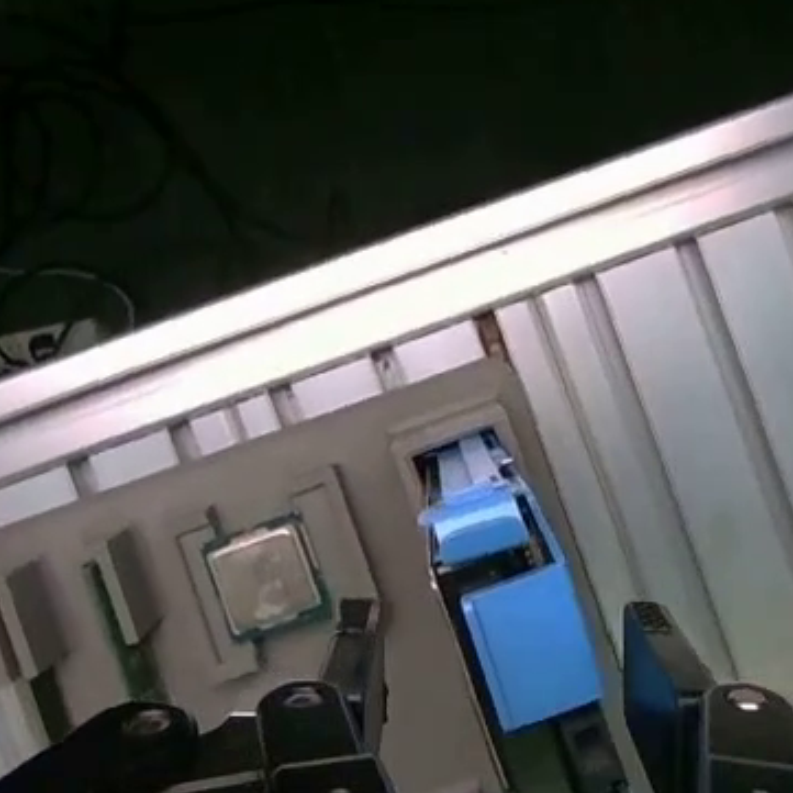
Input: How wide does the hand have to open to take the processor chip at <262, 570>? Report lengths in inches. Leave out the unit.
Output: 1.3
